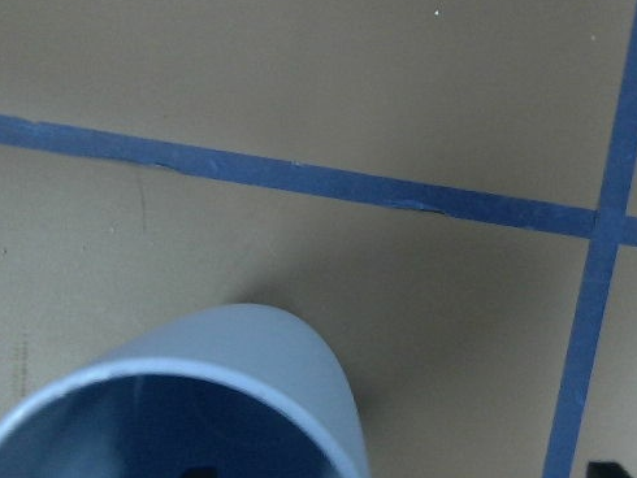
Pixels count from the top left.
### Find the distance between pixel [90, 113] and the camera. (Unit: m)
Around 0.204 m

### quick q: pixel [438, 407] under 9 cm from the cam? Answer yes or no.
No

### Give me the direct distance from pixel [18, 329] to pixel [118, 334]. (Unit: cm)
Around 3.5 cm

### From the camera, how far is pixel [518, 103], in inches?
Around 7.6 in

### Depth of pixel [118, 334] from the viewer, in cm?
Around 21.1 cm

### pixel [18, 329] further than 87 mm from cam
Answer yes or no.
Yes

